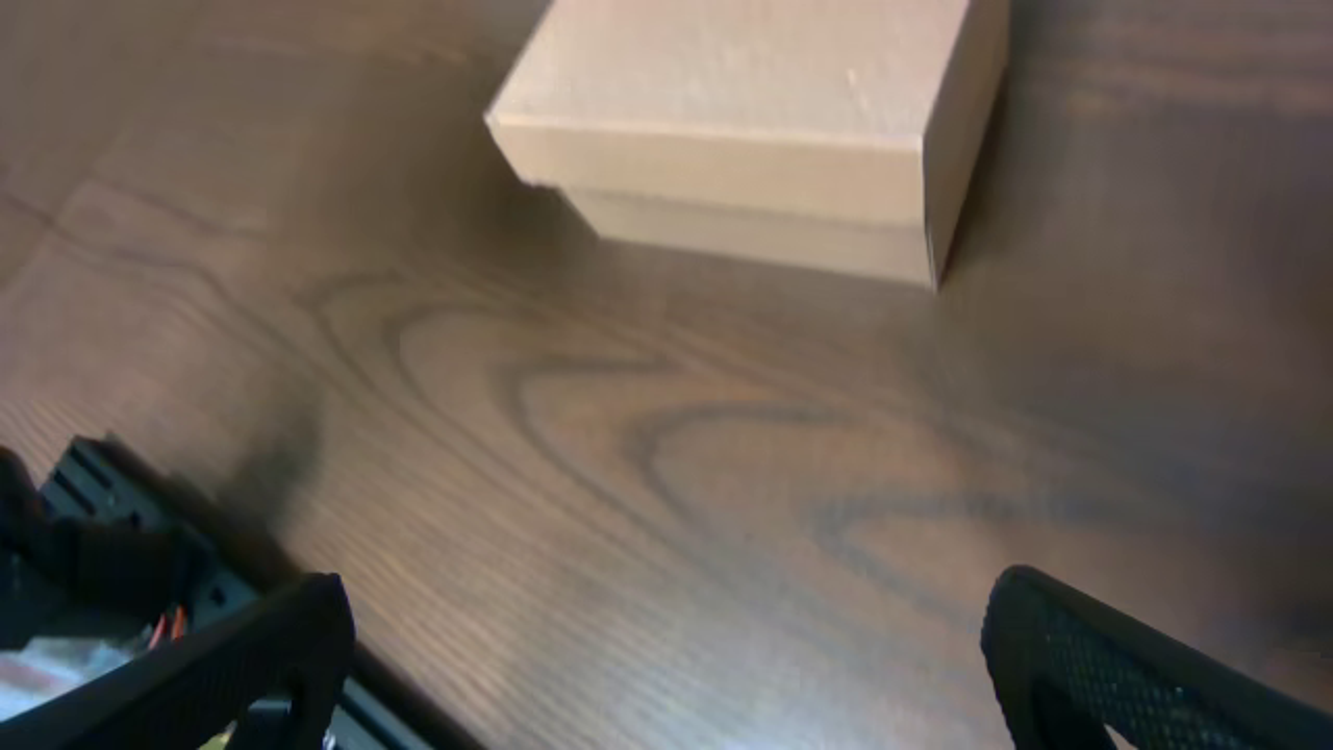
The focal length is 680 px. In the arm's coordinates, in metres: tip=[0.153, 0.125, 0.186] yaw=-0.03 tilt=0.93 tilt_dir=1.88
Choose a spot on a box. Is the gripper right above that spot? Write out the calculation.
Box: at (746, 128)
Spot straight below the gripper: (870, 658)
Gap right in the picture ≈ -0.008 m
Gap up in the picture ≈ 0.176 m
Picture right, in the arm's axes = (cos(yaw), sin(yaw)) = (cos(-0.03), sin(-0.03)) = (1.000, -0.030)
Picture up, in the arm's axes = (-sin(yaw), cos(yaw)) = (0.030, 1.000)
Move = gap right * picture right + gap up * picture up = -0.008 * (1.000, -0.030) + 0.176 * (0.030, 1.000) = (-0.003, 0.176) m
Goal = tip + move = (0.153, 0.125) + (-0.003, 0.176) = (0.150, 0.301) m
Length of the move = sqrt((-0.003)^2 + 0.176^2) = 0.176 m
Lined up (within 0.02 m)? 0.176 >= 0.02, so no
